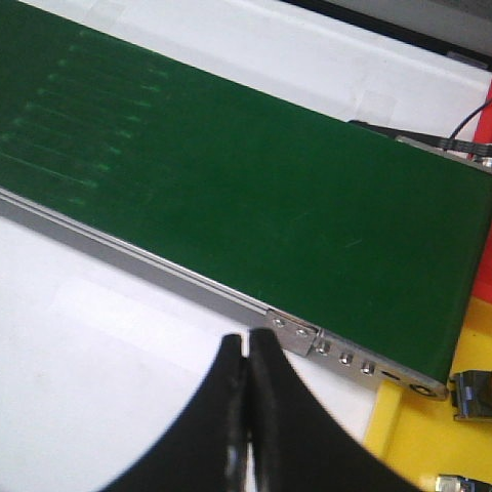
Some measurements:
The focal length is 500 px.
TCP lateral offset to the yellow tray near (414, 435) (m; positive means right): 0.11
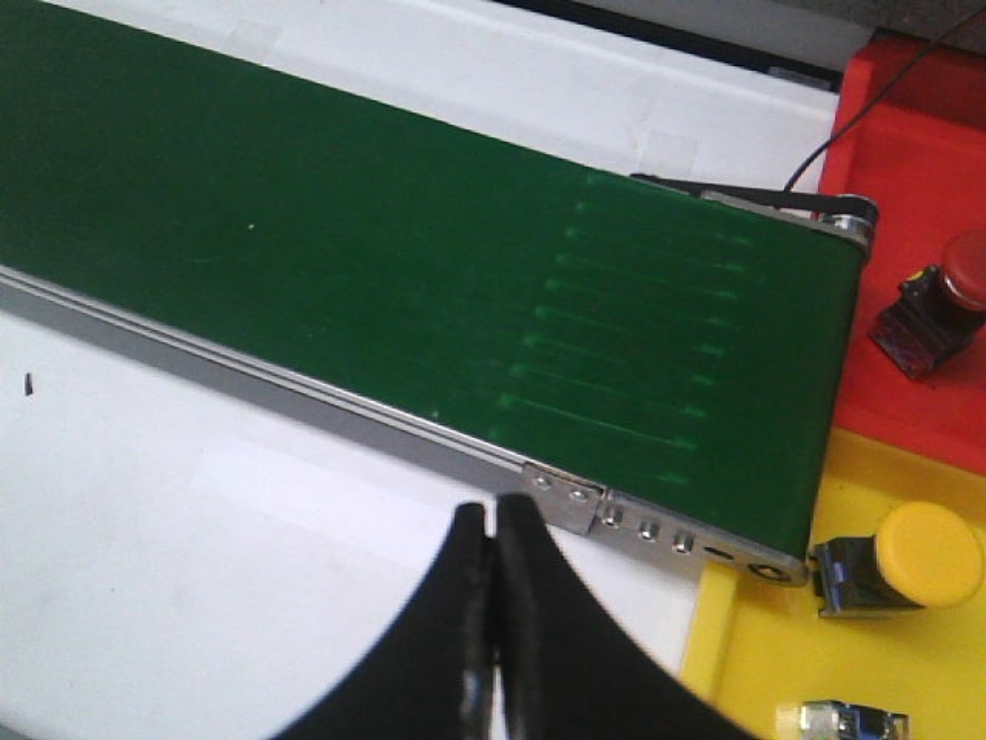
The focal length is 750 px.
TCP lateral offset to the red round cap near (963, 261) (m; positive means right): 0.20
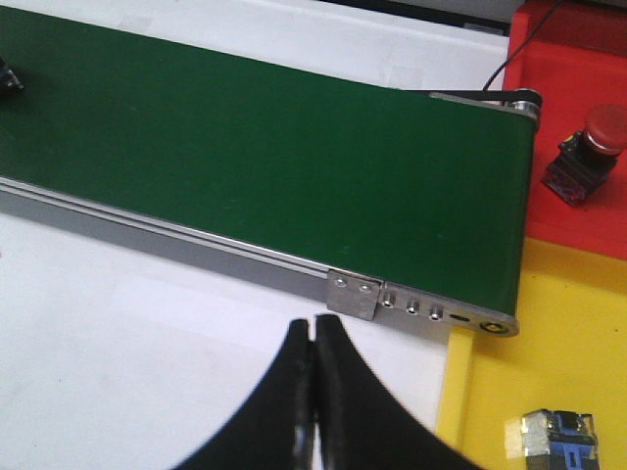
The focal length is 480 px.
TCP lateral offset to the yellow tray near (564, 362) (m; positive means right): 0.17
